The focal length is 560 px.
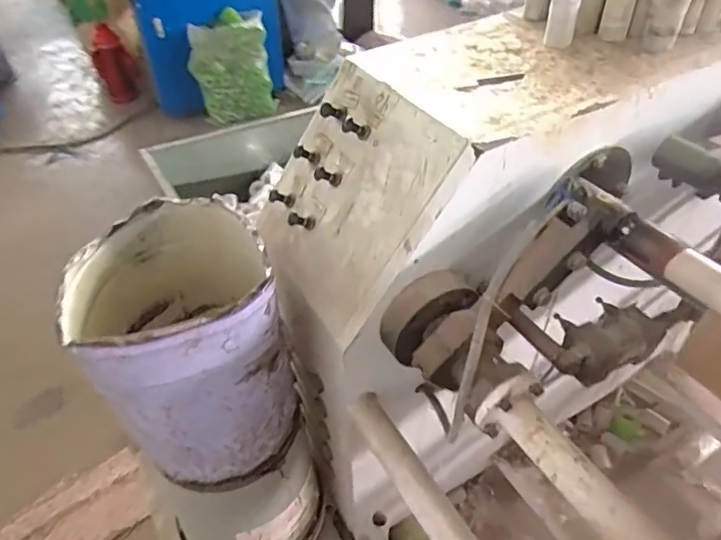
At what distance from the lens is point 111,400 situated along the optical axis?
2.265 feet

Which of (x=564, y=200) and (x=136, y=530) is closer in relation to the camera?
(x=564, y=200)

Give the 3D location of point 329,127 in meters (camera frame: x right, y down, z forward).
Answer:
(-0.048, -0.218, 0.849)

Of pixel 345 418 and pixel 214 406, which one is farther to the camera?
pixel 345 418

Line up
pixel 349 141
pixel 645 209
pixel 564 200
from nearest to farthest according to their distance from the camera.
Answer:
1. pixel 564 200
2. pixel 349 141
3. pixel 645 209

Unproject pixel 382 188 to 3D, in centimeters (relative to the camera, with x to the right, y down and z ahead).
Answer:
(2.9, -11.1, 76.2)

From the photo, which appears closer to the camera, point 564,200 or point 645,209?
point 564,200

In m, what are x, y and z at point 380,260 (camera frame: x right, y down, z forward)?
(0.026, -0.013, 0.745)

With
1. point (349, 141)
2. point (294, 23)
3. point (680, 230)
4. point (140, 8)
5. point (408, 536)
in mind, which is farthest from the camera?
point (294, 23)

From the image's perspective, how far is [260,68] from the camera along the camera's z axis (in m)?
2.501

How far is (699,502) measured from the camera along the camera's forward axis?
4.480ft

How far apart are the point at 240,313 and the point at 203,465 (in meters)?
0.291

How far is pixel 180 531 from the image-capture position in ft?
3.827

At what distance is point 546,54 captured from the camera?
2.723 ft

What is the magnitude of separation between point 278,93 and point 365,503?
7.059 feet

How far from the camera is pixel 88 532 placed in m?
1.272

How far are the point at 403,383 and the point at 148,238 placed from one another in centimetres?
46.4

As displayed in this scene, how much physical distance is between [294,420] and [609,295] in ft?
2.090

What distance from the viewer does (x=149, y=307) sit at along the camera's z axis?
916 millimetres

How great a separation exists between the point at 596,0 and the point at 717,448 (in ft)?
3.661

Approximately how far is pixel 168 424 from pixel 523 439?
1.492 ft

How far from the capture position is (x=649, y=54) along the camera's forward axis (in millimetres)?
833

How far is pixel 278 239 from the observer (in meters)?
0.880
